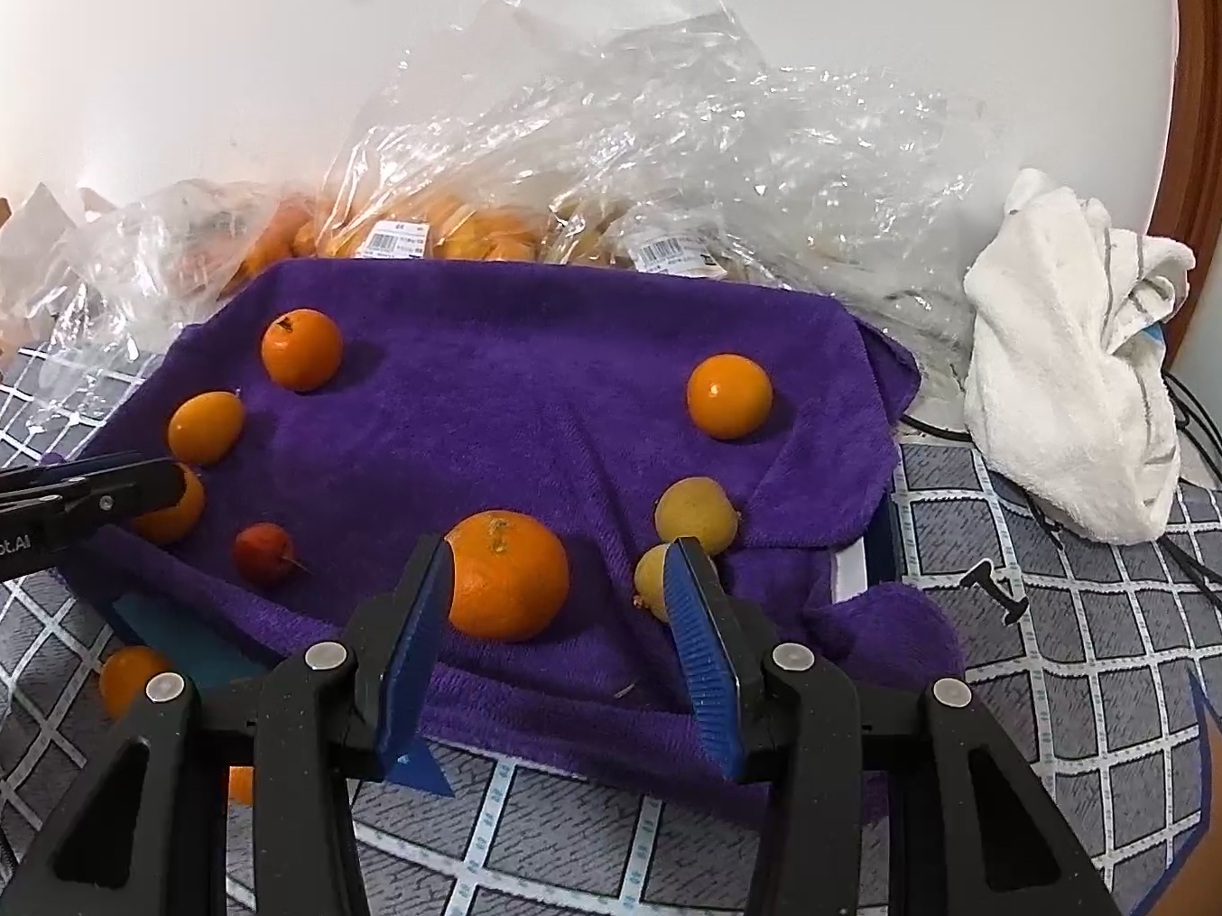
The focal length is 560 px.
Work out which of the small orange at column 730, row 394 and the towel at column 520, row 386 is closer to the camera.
The small orange.
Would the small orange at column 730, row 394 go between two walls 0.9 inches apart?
No.
